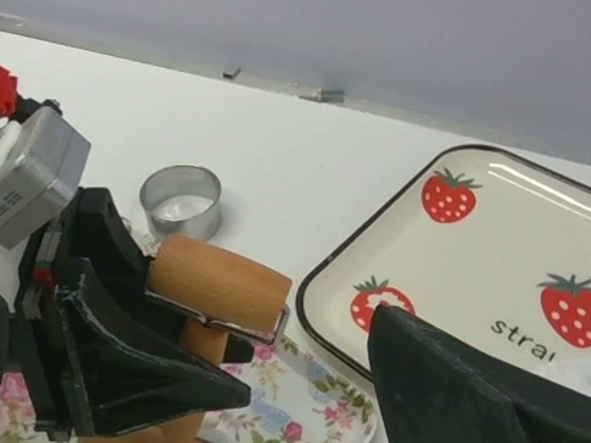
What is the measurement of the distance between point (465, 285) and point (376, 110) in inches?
9.80

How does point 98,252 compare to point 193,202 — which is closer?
point 98,252

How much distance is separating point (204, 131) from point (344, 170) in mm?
150

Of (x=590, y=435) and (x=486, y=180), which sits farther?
(x=486, y=180)

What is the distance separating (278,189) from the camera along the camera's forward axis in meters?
0.58

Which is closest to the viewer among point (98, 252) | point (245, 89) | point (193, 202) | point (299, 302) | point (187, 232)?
point (98, 252)

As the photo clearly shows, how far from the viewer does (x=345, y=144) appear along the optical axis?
24.43 inches

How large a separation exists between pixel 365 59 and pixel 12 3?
1.641 ft

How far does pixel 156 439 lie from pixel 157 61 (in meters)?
0.53

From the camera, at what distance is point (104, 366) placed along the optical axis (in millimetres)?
269

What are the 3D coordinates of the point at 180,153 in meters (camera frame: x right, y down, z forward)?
(-0.115, -0.068, 0.612)

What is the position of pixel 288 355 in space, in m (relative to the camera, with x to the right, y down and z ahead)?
(-0.007, 0.097, 0.454)

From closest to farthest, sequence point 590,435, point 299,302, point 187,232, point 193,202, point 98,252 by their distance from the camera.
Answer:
1. point 590,435
2. point 98,252
3. point 299,302
4. point 187,232
5. point 193,202

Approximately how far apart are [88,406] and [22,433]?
173 millimetres

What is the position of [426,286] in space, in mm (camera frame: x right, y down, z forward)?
(97, 50, 497)

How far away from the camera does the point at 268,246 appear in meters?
0.53

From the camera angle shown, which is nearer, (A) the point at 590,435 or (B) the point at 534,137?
(A) the point at 590,435

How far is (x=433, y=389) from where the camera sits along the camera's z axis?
0.372ft

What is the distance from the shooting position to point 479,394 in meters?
0.10

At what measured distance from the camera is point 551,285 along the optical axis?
501 mm

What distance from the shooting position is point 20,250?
0.772 feet

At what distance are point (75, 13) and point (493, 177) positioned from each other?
55.1 centimetres

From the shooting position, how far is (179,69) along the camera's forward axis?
743 mm
